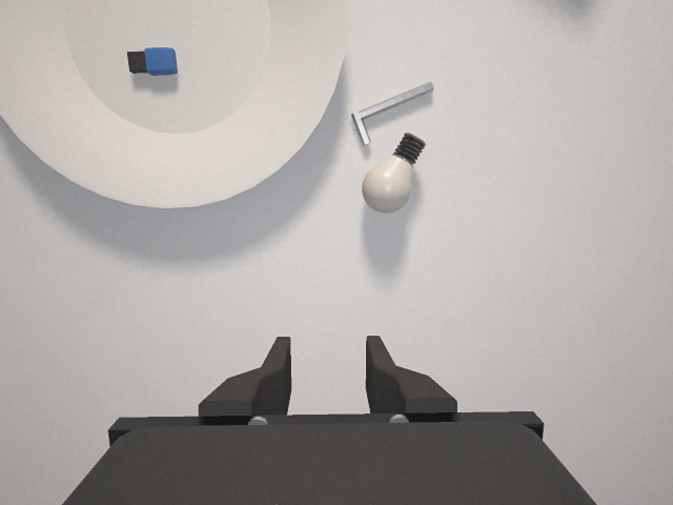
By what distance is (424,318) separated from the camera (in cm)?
28.4

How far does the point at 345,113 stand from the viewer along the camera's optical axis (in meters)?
0.257

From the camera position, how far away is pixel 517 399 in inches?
11.70

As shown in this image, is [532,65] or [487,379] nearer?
[532,65]

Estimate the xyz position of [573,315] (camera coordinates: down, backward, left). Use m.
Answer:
(0.048, -0.285, -0.182)

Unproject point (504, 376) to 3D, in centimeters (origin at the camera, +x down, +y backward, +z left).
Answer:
(9.8, -29.3, -13.2)

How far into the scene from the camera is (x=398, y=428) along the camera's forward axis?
0.083m

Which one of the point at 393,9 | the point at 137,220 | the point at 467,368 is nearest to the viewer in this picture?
the point at 393,9

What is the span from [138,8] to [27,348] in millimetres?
258

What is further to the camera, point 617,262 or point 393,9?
point 617,262

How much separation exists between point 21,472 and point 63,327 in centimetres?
13.4

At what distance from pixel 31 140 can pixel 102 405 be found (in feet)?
0.656

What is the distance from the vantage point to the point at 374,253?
0.901 feet

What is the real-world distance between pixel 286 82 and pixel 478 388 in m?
0.268

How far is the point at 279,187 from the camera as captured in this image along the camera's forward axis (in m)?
0.265

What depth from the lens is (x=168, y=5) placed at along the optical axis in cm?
24.0

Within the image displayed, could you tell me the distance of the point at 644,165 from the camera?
0.874ft
